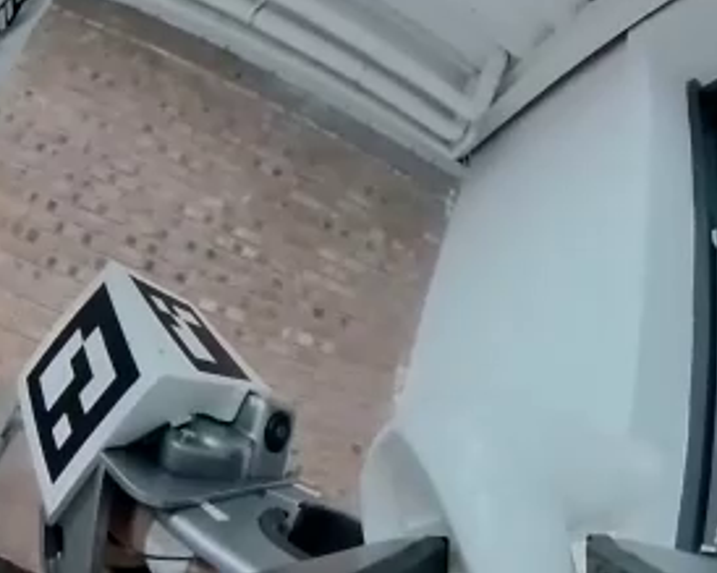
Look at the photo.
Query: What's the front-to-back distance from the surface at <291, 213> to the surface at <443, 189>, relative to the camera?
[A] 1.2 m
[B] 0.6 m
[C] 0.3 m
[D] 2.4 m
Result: [C] 0.3 m
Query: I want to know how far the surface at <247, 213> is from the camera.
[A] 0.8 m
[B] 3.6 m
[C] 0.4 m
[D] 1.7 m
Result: [D] 1.7 m
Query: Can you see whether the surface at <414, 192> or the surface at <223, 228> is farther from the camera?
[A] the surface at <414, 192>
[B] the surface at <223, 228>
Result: [A] the surface at <414, 192>
